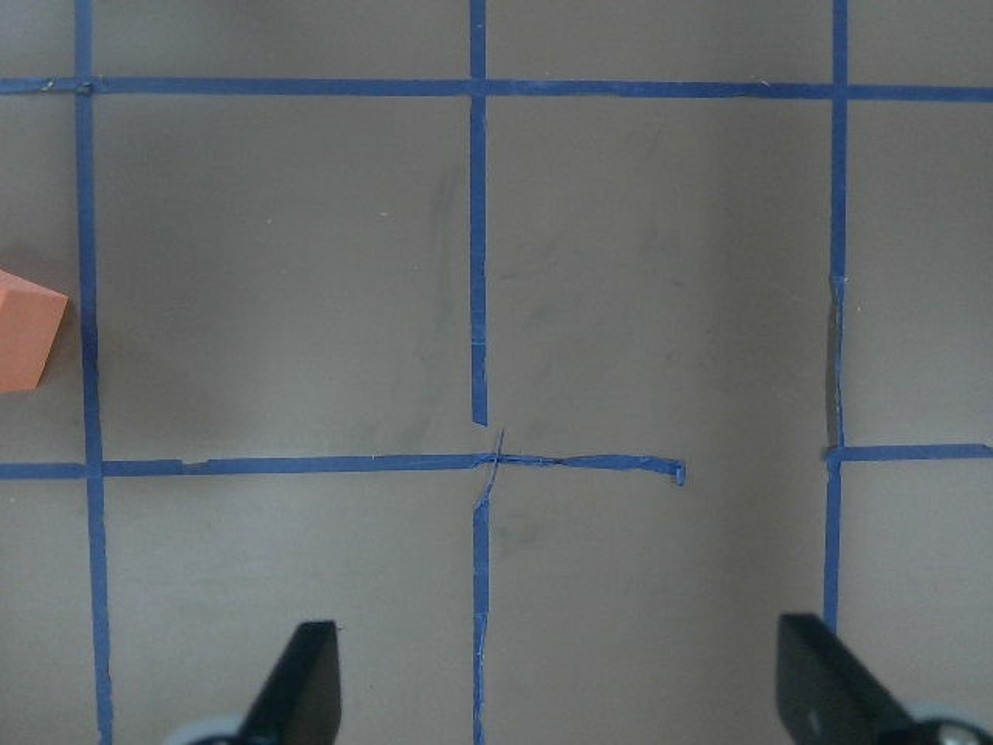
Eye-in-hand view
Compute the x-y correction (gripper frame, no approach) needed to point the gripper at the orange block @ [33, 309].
The sideways and vertical offset from the gripper's axis to the orange block @ [33, 309] is 28.2 centimetres to the left and 6.9 centimetres up.

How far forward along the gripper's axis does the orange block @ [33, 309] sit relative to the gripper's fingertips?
It's 25.6 centimetres.

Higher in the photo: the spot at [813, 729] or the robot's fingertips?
The robot's fingertips are higher in the photo.

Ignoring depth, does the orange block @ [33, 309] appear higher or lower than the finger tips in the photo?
The orange block @ [33, 309] is higher in the photo.

